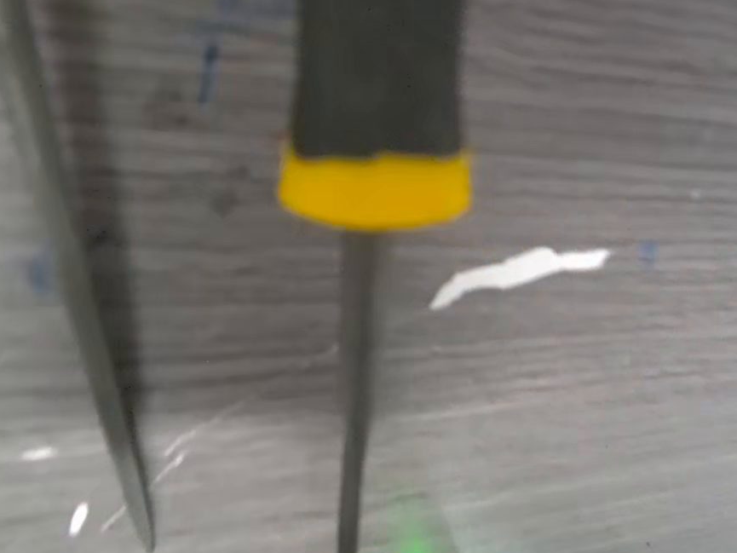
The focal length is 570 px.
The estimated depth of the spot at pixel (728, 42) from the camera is 8 centimetres.
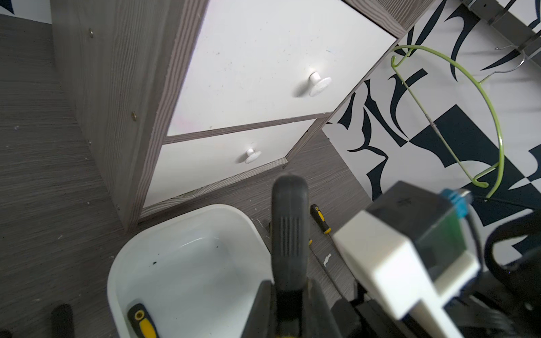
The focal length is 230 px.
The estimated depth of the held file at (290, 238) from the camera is 8 centimetres.
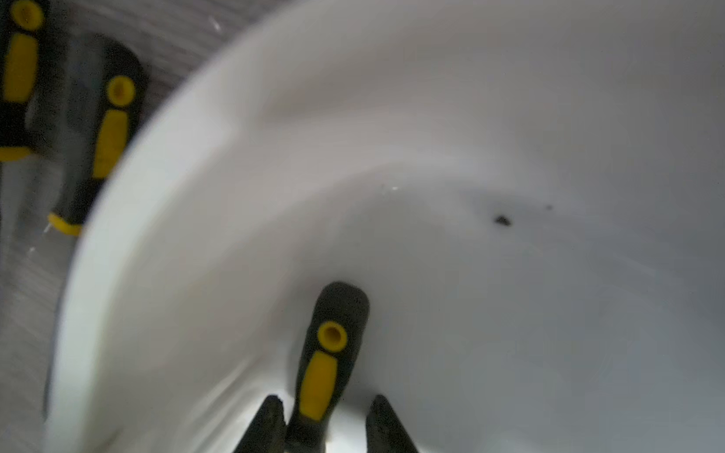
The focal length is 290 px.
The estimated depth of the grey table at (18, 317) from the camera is 12 centimetres.
